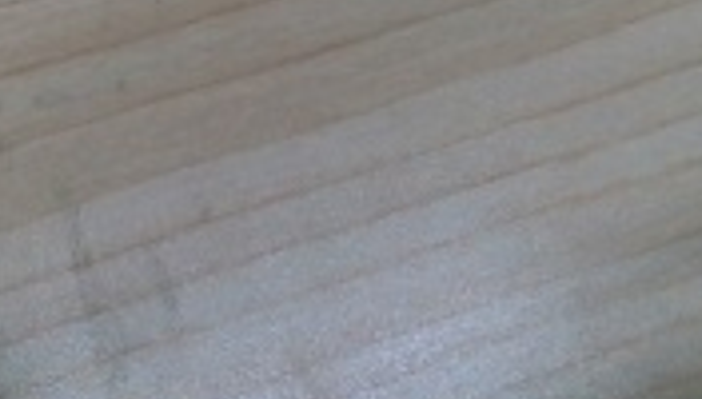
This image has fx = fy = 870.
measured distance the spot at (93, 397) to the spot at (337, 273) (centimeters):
3
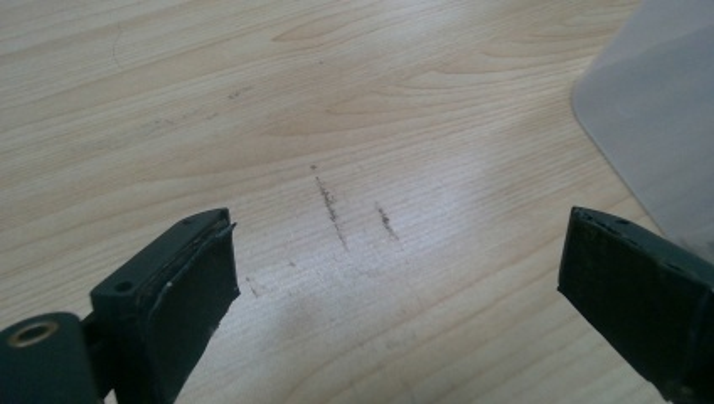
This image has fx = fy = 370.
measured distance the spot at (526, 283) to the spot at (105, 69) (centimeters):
23
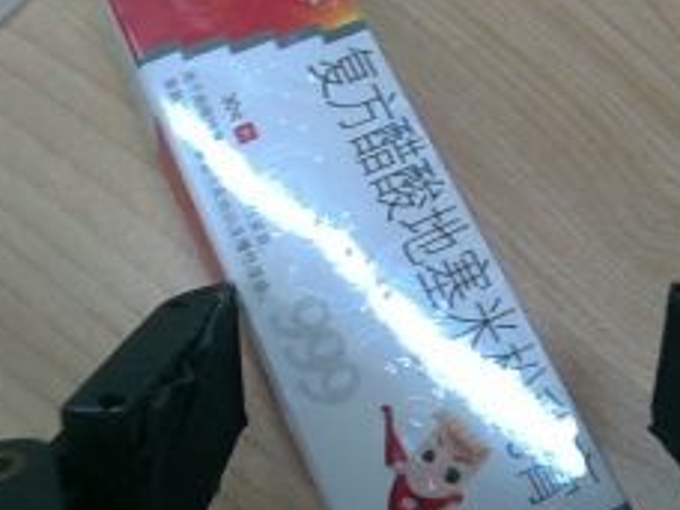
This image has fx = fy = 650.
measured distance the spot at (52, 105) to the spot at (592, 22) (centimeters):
12
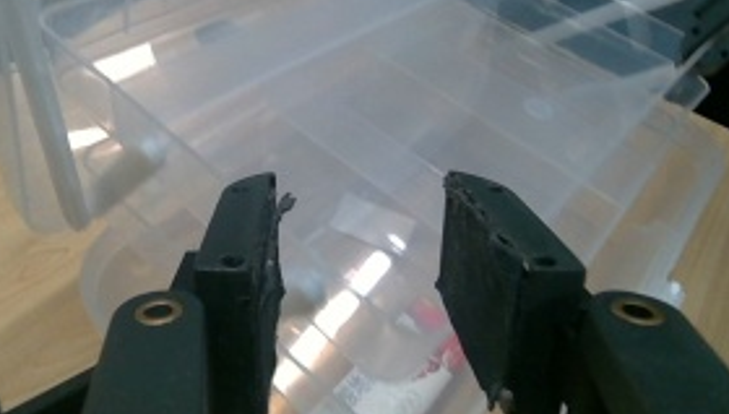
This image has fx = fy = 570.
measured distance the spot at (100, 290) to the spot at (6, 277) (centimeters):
6
